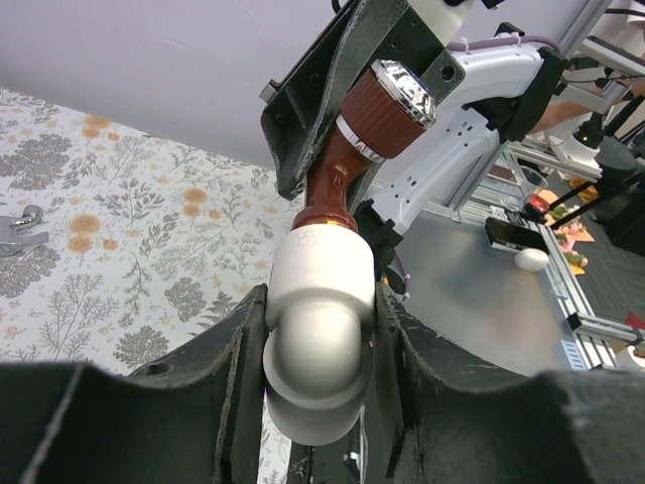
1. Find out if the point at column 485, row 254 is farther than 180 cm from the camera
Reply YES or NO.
NO
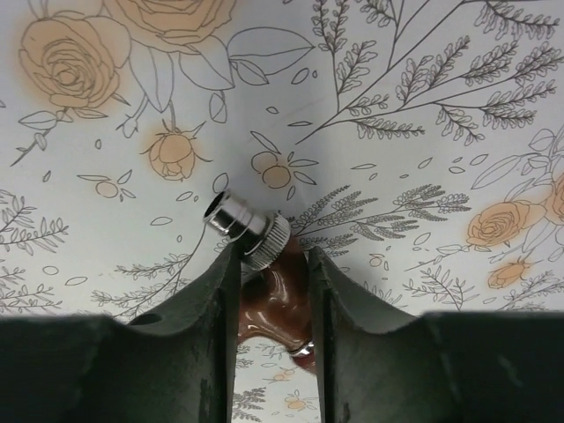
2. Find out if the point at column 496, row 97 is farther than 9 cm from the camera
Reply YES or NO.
YES
